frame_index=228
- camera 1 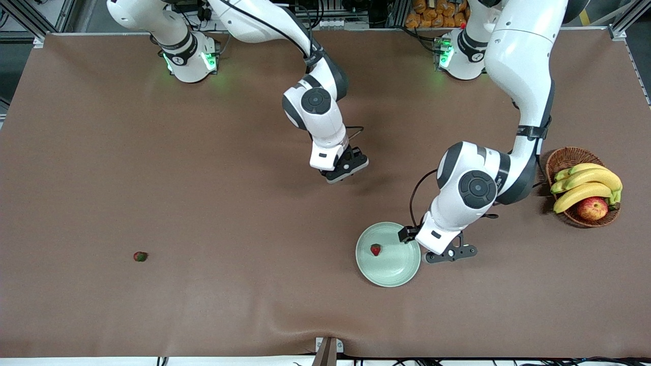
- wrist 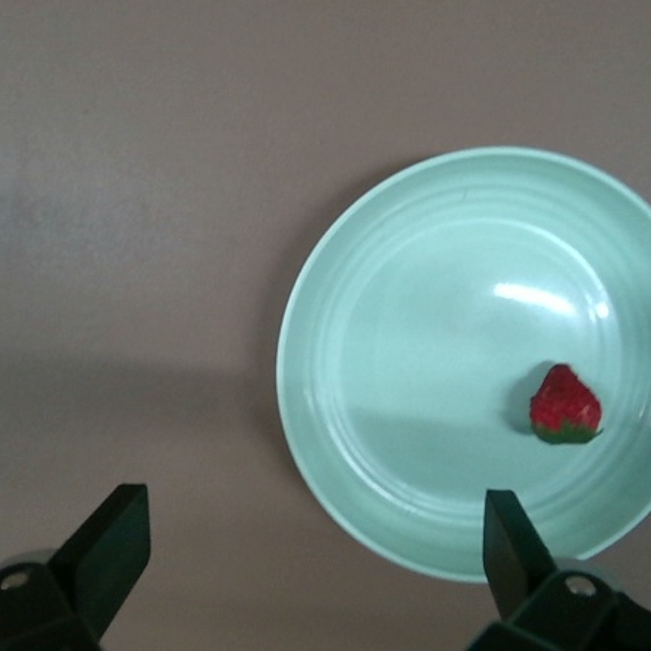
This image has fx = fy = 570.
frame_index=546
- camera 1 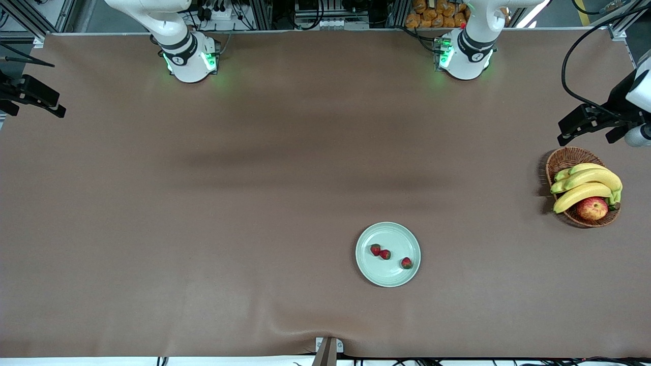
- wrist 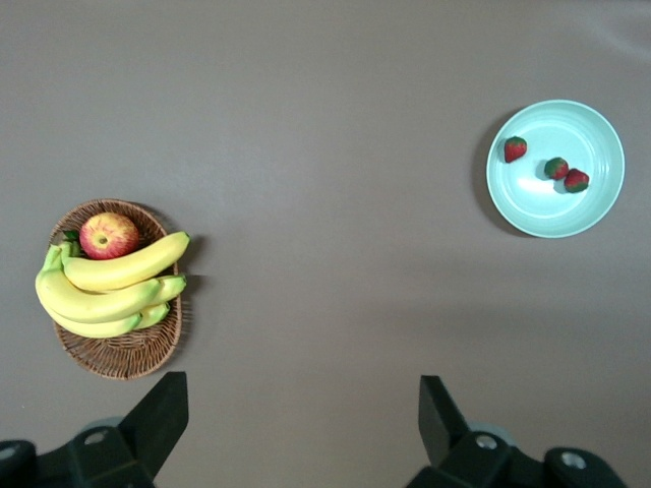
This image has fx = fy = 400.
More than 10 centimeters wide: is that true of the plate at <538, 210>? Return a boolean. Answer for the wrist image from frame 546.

true

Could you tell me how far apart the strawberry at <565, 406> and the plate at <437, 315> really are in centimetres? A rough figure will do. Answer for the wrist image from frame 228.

It's about 7 centimeters.

